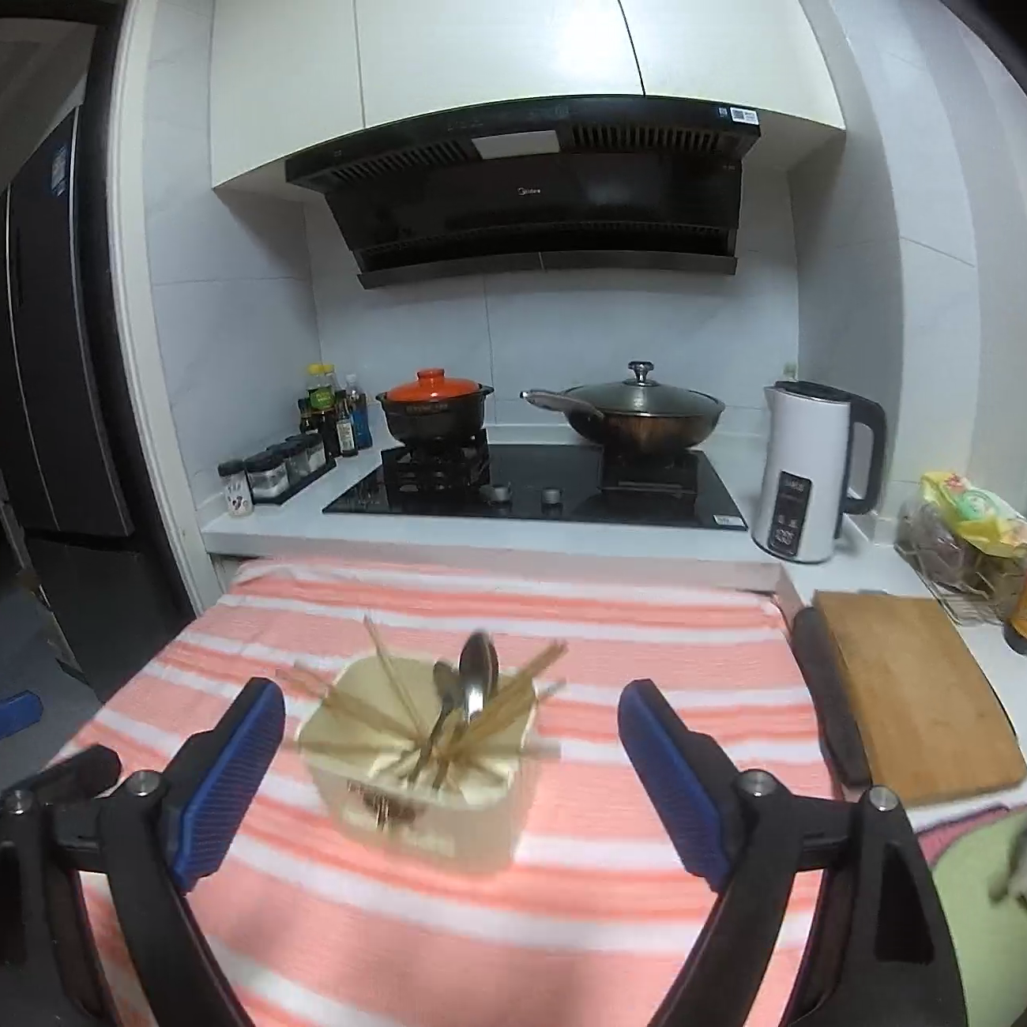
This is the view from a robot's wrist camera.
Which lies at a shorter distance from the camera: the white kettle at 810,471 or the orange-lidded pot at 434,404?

Pretty sure it's the white kettle.

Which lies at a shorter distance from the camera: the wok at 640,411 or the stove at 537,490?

Pretty sure it's the wok.

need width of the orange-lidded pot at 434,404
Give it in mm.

Just about 203 mm.

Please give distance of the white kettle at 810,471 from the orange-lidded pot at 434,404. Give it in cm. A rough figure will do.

Around 66 cm, point to point.

